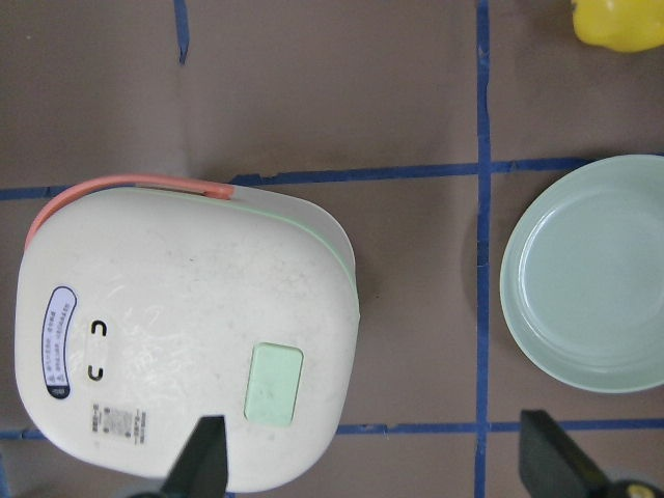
The depth at the spot at (150, 228) is 244mm.
The Euclidean distance from the spot at (150, 228) to the spot at (621, 187) measures 363mm.
In this image, the depth of the spot at (359, 89) is roughly 399mm.
Of the spot at (621, 187) and the spot at (142, 386), the camera is farther from the spot at (621, 187).
Ranking the spot at (123, 326) and the spot at (225, 82) by depth, the farther comes out as the spot at (225, 82).
The distance from the camera to the spot at (400, 341) comes out to 439mm.
